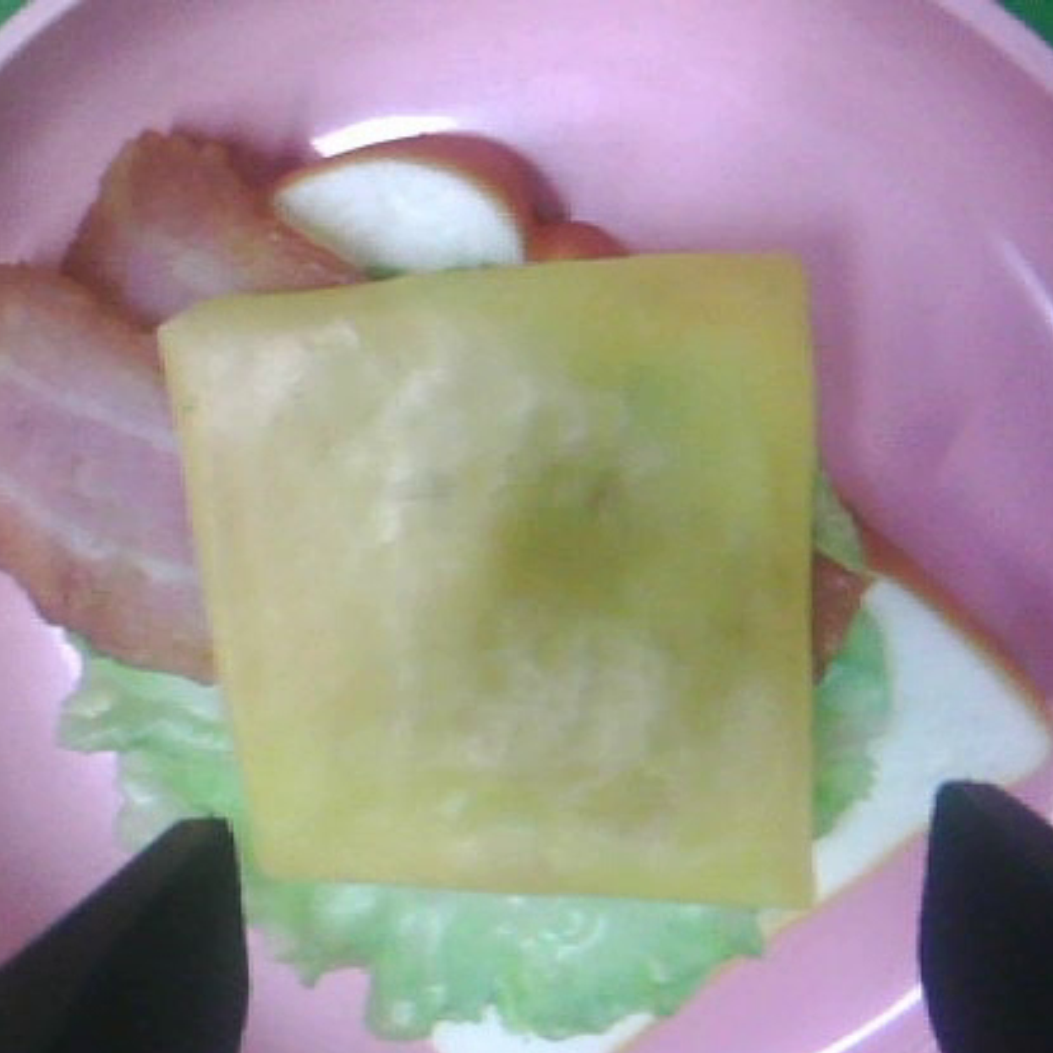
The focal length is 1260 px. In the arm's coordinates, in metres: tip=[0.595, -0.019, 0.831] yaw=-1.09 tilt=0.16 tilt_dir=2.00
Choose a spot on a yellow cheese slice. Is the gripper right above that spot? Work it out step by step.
Yellow cheese slice: at (496, 574)
Going straight down, the gripper lands at: (604, 694)
Gap right in the picture ≈ -0.015 m
Gap up in the picture ≈ 0.015 m
Picture right, in the arm's axes = (cos(yaw), sin(yaw)) = (cos(-1.09), sin(-1.09)) = (0.462, -0.887)
Picture up, in the arm's axes = (-sin(yaw), cos(yaw)) = (0.887, 0.462)
Move = gap right * picture right + gap up * picture up = -0.015 * (0.462, -0.887) + 0.015 * (0.887, 0.462) = (0.006, 0.020) m
New position = tip + move = (0.595, -0.019) + (0.006, 0.020) = (0.601, 0.001) m
Distance to move = sqrt(0.006^2 + 0.020^2) = 0.021 m
Lined up (within 0.02 m)? 0.021 >= 0.02, so no
